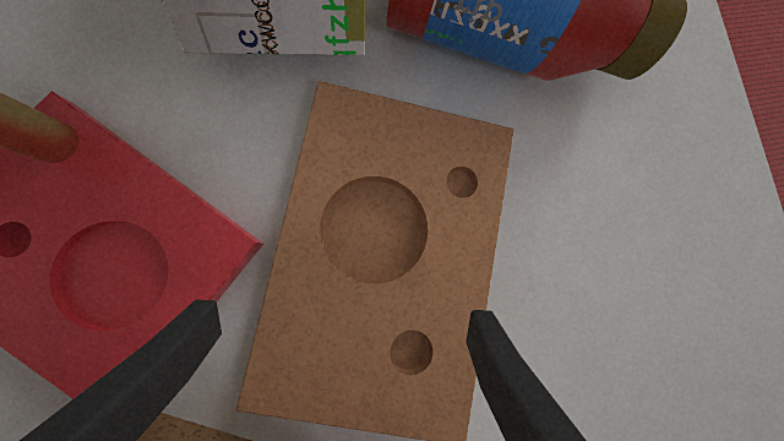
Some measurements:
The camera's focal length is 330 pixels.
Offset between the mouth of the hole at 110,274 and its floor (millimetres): 4 mm
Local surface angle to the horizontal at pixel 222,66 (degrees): 0°
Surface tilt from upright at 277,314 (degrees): 90°
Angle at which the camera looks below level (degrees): 80°
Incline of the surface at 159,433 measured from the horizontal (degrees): 90°
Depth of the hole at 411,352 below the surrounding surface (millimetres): 6 mm
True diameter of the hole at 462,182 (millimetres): 13 mm
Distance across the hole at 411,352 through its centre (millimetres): 16 mm
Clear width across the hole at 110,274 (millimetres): 37 mm
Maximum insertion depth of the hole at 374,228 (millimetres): 8 mm
